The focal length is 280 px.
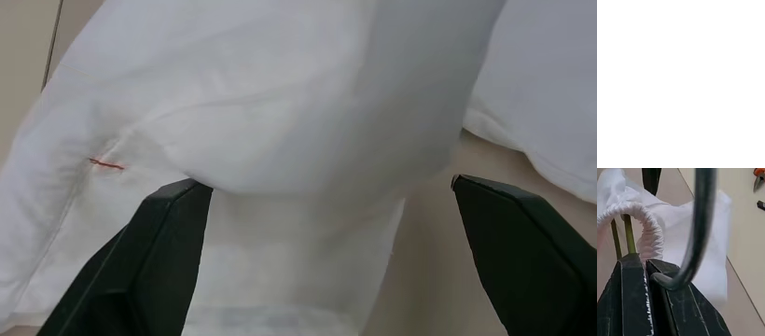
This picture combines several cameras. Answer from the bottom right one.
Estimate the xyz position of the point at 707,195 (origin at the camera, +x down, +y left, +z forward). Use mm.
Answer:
(-13, -6, 65)

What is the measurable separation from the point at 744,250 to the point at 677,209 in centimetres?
19.1

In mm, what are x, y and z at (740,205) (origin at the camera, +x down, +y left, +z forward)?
(-78, -96, 488)

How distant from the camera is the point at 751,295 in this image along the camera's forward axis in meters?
0.37

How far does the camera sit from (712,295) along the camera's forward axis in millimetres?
273

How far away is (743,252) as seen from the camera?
0.41 meters

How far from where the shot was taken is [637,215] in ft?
0.39

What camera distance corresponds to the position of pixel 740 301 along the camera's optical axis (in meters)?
0.35

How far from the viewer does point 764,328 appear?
0.34 metres

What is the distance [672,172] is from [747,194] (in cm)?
14.6

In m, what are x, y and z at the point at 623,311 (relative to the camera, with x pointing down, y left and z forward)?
(0.013, 0.013, 0.062)

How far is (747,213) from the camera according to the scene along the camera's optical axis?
0.48m

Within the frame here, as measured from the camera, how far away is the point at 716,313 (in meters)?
0.07

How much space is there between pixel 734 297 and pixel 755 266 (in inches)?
3.04

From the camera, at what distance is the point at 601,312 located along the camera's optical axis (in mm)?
64
